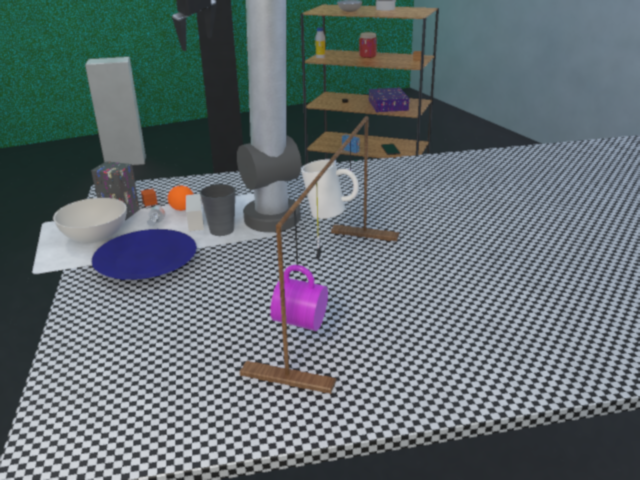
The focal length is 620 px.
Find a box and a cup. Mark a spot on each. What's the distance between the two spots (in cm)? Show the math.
Box: pixel (117, 184), depth ~ 152.6 cm
Cup: pixel (219, 208), depth ~ 144.1 cm
Difference in the image plane ~ 27.2 cm
Depth difference = 152.6 - 144.1 = 8.5 cm
Distance = sqrt(difference in the image plane**2 + depth difference**2) = sqrt(27.2**2 + 8.5**2) = 28.5 cm
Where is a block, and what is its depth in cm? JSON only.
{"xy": [194, 212], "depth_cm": 149.1}
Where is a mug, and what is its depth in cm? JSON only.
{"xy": [300, 300], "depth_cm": 100.1}
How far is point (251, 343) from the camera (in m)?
1.12
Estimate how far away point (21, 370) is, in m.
2.35
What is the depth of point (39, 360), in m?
1.09
